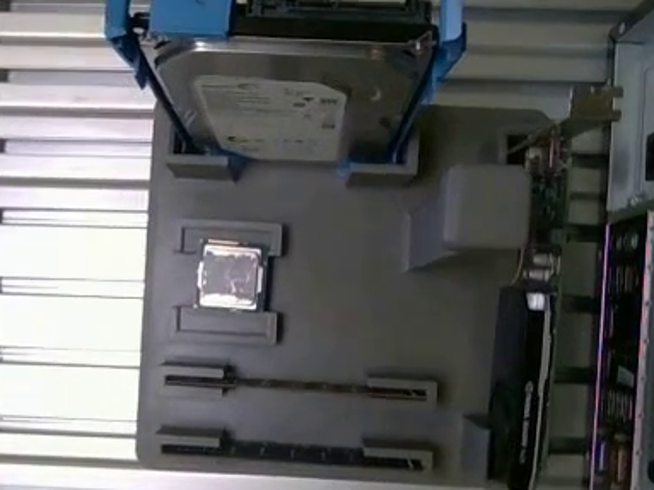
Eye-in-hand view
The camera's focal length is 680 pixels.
Question: If you set aside whichever of the processor chip seen at [229, 268] and the blue-framed hard drive is farther from the camera, is the processor chip seen at [229, 268] what remains?
Answer: No.

Question: Judging sizes from this photo as if everything were the same distance away, would you overestimate or underestimate the size of the blue-framed hard drive relative to the processor chip seen at [229, 268]?
Answer: Overestimate.

Question: If someone viewed this photo upside down, would the processor chip seen at [229, 268] look lower than the blue-framed hard drive to them?
Answer: No.

